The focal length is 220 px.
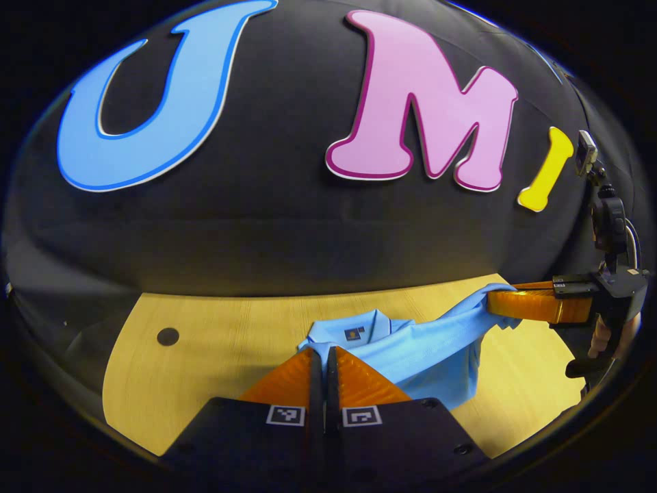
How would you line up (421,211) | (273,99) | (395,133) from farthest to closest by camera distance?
(421,211)
(395,133)
(273,99)

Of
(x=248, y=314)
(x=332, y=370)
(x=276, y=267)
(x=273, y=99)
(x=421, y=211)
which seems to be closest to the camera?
(x=332, y=370)

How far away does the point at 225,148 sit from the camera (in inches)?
7.94

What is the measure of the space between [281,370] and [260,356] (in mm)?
292

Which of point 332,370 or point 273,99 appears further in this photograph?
point 273,99

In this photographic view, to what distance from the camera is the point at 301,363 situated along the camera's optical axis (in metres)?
0.11

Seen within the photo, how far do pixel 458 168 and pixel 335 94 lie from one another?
8.44 inches

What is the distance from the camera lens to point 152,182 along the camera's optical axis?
195 millimetres

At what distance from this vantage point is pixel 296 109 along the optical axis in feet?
0.62

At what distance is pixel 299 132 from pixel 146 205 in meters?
0.23

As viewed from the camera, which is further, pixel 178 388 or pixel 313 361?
pixel 178 388

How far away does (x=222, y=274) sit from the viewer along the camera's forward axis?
1.166 feet

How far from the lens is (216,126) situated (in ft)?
0.59

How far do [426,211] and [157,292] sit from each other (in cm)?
56.7

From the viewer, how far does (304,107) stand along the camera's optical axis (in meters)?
0.19

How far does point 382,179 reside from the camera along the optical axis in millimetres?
268

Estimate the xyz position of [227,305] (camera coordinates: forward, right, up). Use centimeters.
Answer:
(43.6, -22.2, -14.4)

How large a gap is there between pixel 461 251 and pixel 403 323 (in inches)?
8.71

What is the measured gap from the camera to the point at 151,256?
0.28 meters

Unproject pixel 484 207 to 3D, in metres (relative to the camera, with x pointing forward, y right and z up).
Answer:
(0.344, 0.302, 0.087)

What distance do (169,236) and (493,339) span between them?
26.41 inches

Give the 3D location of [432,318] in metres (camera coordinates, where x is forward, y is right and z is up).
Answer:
(0.436, 0.233, -0.182)
